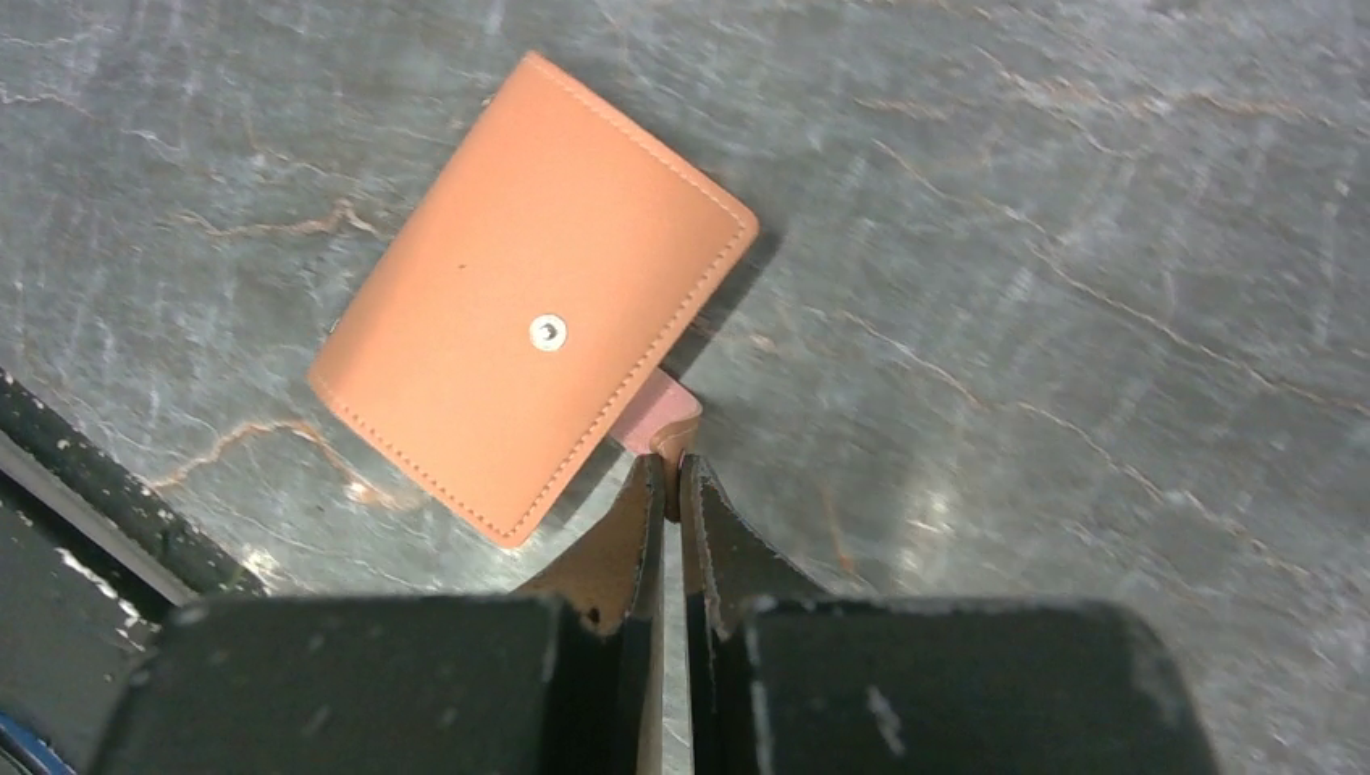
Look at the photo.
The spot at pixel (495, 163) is 19 mm above the table.
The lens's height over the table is 176 mm.
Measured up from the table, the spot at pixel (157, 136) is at 0 mm.
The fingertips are 31 mm off the table.
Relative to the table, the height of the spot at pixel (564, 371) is 17 mm.
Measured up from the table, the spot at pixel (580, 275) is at 18 mm.
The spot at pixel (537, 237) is 18 mm above the table.
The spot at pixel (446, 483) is 17 mm above the table.
